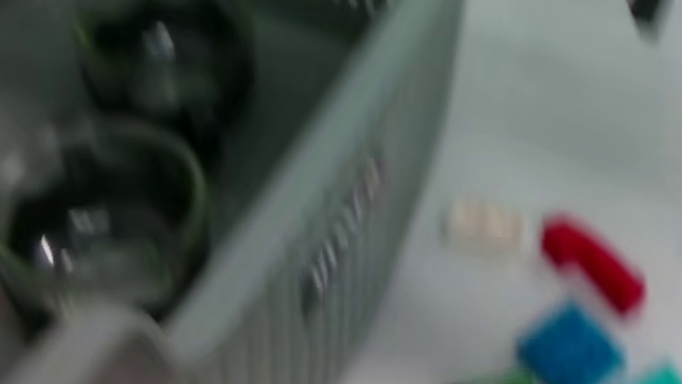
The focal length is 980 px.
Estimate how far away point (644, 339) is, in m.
0.392
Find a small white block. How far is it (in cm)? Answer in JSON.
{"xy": [478, 225], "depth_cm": 41.2}
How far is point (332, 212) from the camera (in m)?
0.274
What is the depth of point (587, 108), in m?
0.483
